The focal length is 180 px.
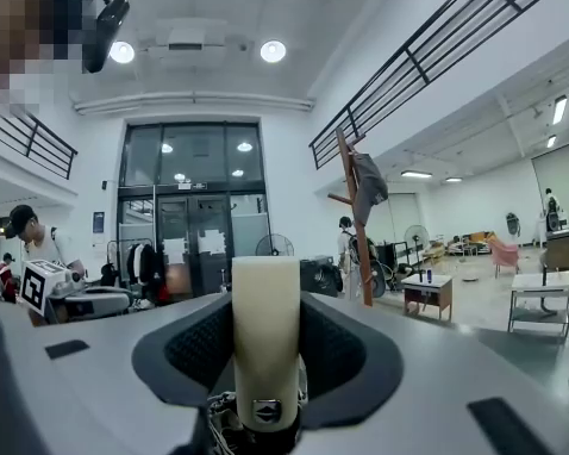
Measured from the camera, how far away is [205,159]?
3895 millimetres

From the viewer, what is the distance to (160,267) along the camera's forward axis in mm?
3086

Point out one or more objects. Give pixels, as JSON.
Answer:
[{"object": "handle", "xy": [266, 343]}]

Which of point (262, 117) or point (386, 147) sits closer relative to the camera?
point (386, 147)

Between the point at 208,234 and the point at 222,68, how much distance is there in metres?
3.851

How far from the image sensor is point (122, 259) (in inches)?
121.94

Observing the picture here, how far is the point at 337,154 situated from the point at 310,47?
2389 millimetres

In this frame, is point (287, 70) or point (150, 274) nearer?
point (150, 274)

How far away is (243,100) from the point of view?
12.122 feet

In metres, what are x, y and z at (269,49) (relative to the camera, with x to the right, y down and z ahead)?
(-0.229, -3.475, 2.543)

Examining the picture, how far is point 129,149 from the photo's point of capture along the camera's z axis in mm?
3241

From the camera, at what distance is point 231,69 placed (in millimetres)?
3105

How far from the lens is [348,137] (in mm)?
3164

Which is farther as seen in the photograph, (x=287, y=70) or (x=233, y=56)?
(x=287, y=70)

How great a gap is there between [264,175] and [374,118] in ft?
8.522

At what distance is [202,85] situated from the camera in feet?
10.661

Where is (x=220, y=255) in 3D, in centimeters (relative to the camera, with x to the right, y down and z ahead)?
(-140.2, 64.0, 384.3)

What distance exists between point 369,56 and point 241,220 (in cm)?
421.7
